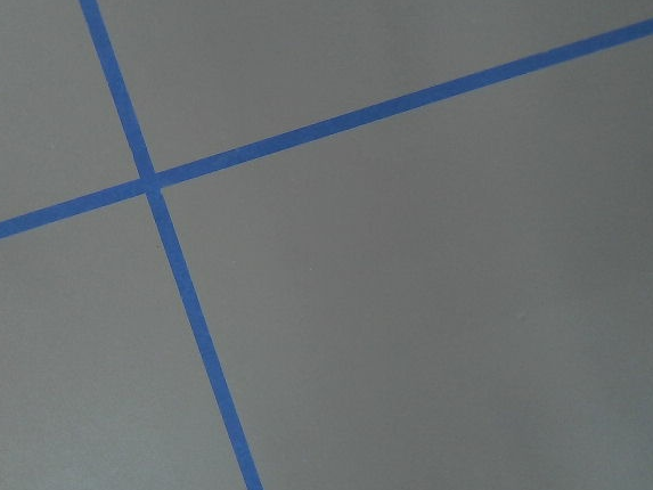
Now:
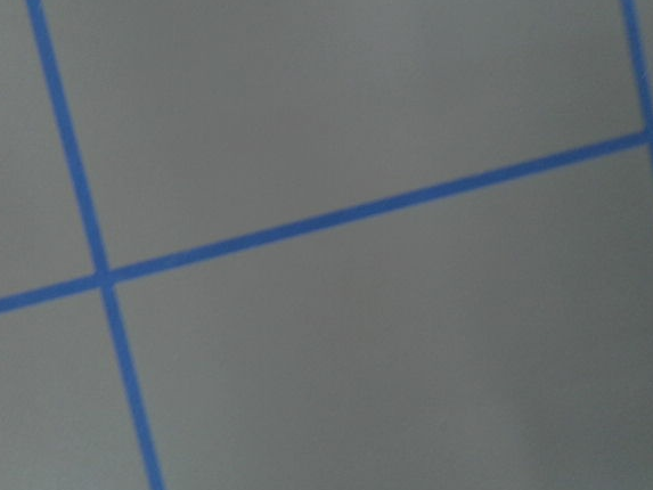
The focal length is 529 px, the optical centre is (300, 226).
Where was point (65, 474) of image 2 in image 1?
[123, 392]
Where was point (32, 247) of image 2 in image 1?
[71, 153]
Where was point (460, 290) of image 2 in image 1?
[528, 176]
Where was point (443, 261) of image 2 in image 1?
[509, 146]
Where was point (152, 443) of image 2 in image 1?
[211, 355]
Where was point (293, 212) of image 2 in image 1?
[346, 101]
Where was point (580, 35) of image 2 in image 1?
out of view
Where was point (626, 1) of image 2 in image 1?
out of view
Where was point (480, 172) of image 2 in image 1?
[544, 47]
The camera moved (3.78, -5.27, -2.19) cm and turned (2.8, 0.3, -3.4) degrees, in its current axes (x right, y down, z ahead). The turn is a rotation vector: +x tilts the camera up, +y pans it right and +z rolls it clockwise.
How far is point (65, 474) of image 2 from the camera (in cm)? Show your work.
In image 1: (123, 392)
Lens distortion: small
Without the rotation = (123, 392) rotated by (-2.8, -0.3, 3.4) degrees = (107, 410)
Disparity in y = 410 - 474 = -64 px
Pixels from centre = 410 - 226 = 184 px
Depth = (focal length · move down - pixels from centre · move ahead) / disparity = (529 · (-5.27) - 184 · (-2.19)) / (-64) = (-2787.83 - (-402.96)) / (-64) = -2384.87 / (-64) = 37.3 cm
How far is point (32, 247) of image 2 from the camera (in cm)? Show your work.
In image 1: (71, 153)
Lens distortion: small
Without the rotation = (71, 153) rotated by (-2.8, -0.3, 3.4) degrees = (73, 166)
Disparity in y = 166 - 247 = -81 px
Pixels from centre = 166 - 226 = -60 px
Depth = (focal length · move down - pixels from centre · move ahead) / disparity = (529 · (-5.27) - (-60) · (-2.19)) / (-81) = (-2787.83 - 131.4) / (-81) = -2919.23 / (-81) = 36.0 cm
